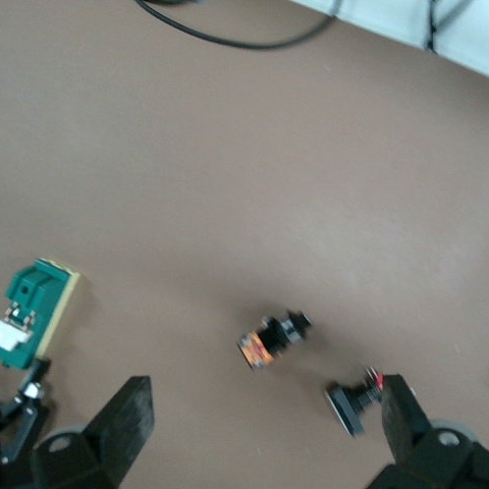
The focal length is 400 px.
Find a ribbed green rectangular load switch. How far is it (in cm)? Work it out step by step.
Location: (40, 289)
Edge pixels: (6, 365), (53, 260)
Apparent span = √((53 - 6)² + (365 - 260)²) = 115 px
Real span ≈ 12.6 cm
Distance = focal length · real span / apparent span = 400 · 12.6 / 115 = 43.8 cm
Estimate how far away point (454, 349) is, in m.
0.425
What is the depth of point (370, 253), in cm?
44.0
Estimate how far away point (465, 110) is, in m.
0.440
